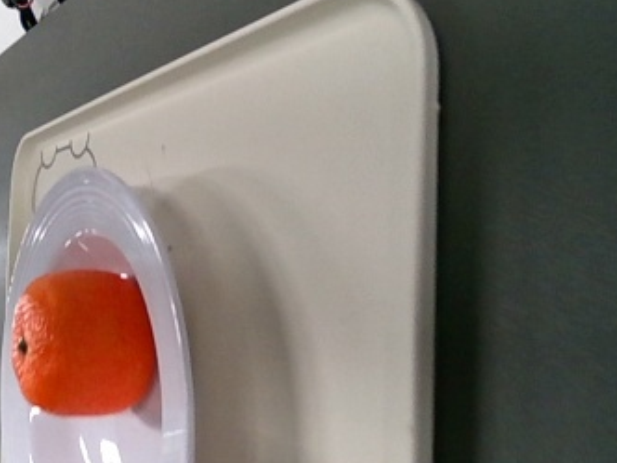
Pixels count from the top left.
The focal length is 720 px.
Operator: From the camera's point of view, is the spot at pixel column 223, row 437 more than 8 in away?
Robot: yes
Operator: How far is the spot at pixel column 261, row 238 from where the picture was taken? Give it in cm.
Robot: ~28 cm
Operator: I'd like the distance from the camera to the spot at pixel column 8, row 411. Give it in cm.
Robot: ~42 cm
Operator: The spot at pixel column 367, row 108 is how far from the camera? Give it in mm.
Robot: ~241 mm
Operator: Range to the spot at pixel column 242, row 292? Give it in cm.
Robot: ~29 cm
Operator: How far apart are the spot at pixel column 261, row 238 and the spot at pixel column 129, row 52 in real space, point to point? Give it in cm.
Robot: ~17 cm
